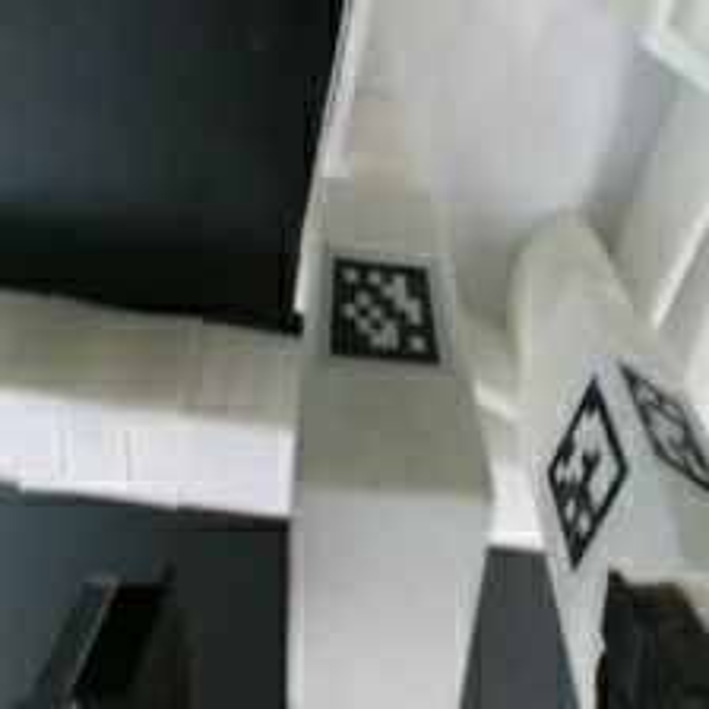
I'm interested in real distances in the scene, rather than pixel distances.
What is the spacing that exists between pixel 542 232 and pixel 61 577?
198 millimetres

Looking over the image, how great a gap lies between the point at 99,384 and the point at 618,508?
136 mm

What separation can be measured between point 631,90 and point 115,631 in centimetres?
15.0

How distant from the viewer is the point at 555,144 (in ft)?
0.49

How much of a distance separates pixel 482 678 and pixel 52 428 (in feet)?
0.60

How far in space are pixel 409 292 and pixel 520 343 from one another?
0.205ft

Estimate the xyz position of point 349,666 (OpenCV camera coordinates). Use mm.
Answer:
(-2, 28, 79)

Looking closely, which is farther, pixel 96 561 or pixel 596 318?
pixel 96 561

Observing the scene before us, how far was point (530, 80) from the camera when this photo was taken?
0.473ft

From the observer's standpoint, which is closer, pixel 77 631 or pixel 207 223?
pixel 77 631

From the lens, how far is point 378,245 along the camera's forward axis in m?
0.10

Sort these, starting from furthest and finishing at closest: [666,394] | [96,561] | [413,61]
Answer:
[96,561] → [413,61] → [666,394]

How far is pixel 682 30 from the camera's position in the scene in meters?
0.12

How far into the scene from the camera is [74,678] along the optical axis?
67 mm

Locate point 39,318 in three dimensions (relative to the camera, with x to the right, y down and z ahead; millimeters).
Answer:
(-99, -5, 156)

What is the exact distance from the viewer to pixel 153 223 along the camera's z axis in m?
0.16

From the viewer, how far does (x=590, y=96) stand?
5.74 inches

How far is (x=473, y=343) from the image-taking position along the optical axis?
5.86 inches

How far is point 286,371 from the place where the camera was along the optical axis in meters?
0.16

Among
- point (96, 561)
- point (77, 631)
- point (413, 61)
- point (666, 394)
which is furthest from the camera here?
point (96, 561)

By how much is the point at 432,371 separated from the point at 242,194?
0.09m

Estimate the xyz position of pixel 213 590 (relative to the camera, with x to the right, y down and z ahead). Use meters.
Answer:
(-0.061, 0.057, 0.210)

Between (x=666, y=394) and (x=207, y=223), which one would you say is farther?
(x=207, y=223)
